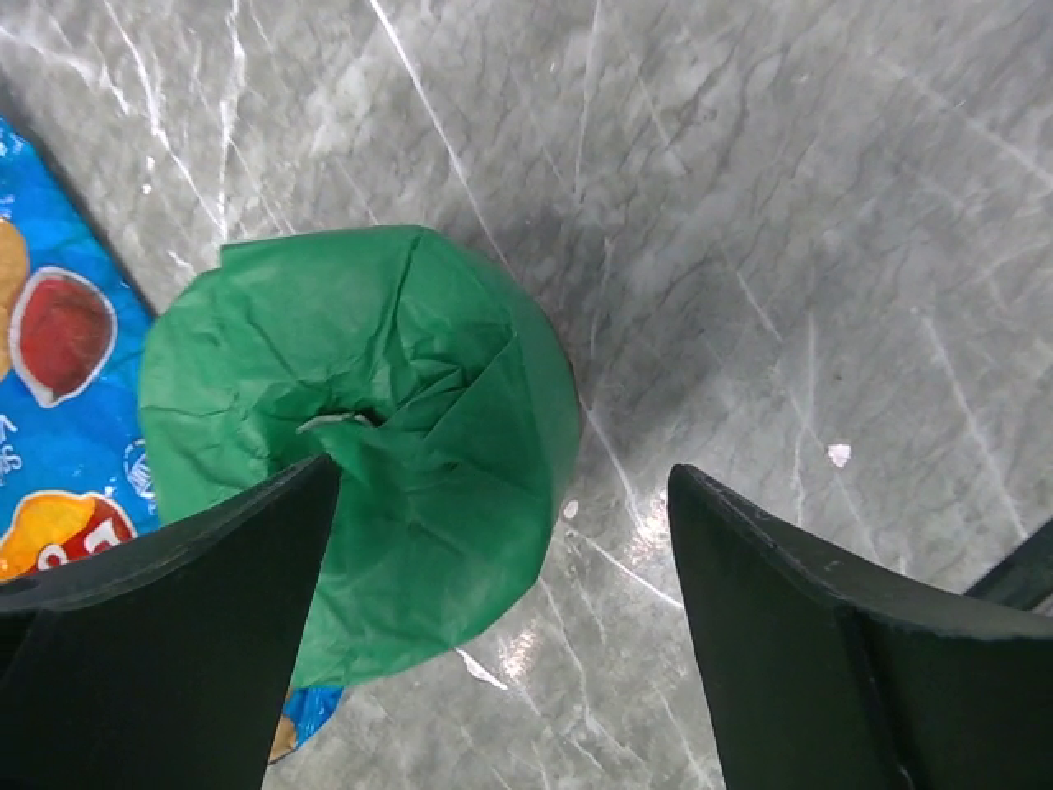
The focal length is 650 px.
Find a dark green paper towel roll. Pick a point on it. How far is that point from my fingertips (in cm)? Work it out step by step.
Where the fingertips would meet: at (498, 475), depth ~ 14.9 cm
Dark green paper towel roll: at (382, 349), depth ~ 14.9 cm
Forward = object depth - fingertip depth = 14.9 - 14.9 = 0.0 cm
Right of the fingertips ~ -2.7 cm
Down from the fingertips ~ -2.9 cm
Straight-line distance = sqrt(forward**2 + right**2 + down**2) = sqrt(0.0**2 + (-2.7)**2 + (-2.9)**2) = 4.0 cm
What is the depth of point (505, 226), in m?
0.252
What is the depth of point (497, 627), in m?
0.283
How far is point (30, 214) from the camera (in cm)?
27.1
